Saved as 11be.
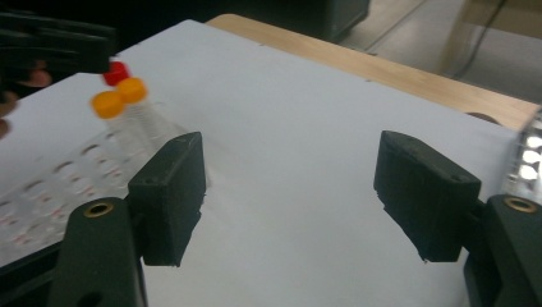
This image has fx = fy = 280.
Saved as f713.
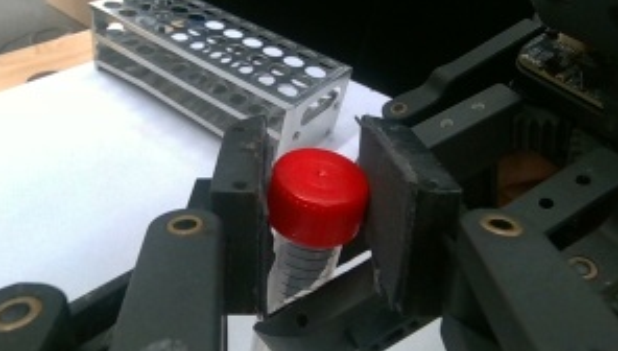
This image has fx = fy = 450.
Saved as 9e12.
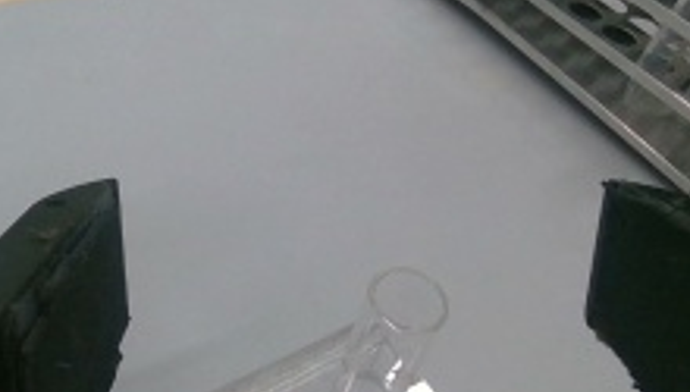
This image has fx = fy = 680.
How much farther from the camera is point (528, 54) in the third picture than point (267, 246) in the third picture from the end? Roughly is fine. 15 cm.
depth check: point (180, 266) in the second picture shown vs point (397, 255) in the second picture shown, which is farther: Point (397, 255) in the second picture shown.
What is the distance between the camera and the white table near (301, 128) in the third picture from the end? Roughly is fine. 35 cm.
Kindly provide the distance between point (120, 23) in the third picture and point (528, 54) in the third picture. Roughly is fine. 22 cm.
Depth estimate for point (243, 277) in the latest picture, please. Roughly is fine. 25 cm.
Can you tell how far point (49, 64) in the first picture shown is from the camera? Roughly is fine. 18 cm.
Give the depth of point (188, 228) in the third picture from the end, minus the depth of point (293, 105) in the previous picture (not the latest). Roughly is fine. -26 cm.
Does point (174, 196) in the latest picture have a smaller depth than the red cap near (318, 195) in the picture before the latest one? No.
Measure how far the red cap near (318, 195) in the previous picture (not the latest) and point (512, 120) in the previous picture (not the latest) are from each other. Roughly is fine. 7 cm.
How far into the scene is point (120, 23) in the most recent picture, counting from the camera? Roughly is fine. 34 cm.
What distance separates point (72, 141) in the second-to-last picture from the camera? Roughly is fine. 37 cm.
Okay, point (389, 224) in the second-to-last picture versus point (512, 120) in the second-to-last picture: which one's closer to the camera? Point (389, 224) in the second-to-last picture.
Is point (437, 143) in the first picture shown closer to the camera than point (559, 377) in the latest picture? No.
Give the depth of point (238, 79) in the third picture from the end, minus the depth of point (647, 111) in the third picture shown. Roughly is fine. 6 cm.
